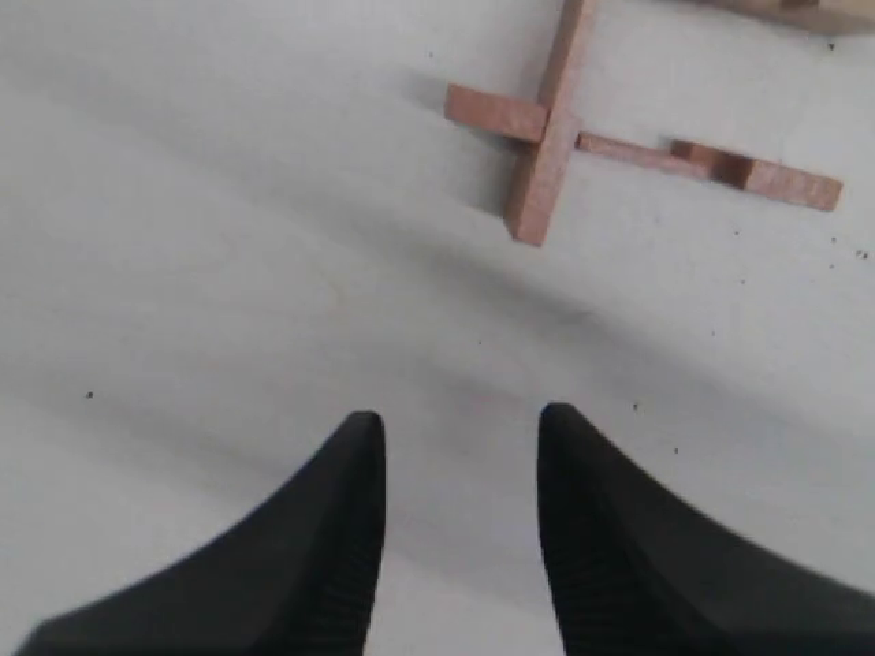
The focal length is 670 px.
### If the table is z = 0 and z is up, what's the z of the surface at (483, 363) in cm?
0.0 cm

